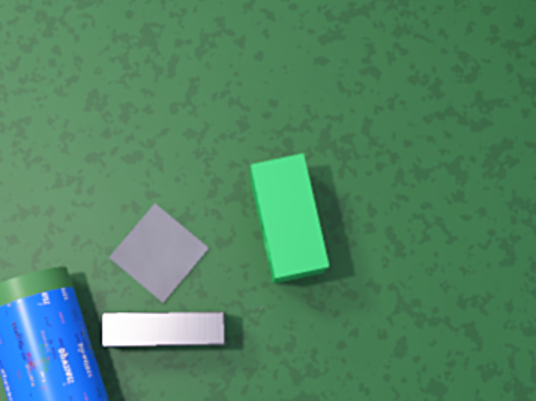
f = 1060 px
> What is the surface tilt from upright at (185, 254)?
90°.
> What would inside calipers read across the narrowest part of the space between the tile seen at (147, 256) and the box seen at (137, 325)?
0.8 centimeters.
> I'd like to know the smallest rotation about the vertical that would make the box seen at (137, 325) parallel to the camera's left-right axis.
1°.
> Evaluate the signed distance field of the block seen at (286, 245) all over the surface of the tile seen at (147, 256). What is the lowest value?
4.0 centimeters.
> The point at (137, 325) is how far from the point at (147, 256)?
6.2 centimeters.
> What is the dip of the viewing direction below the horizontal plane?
82°.
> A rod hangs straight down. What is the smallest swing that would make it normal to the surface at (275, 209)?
0°.
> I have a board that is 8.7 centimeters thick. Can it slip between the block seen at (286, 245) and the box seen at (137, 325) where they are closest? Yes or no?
No.
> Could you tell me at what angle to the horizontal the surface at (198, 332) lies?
0°.
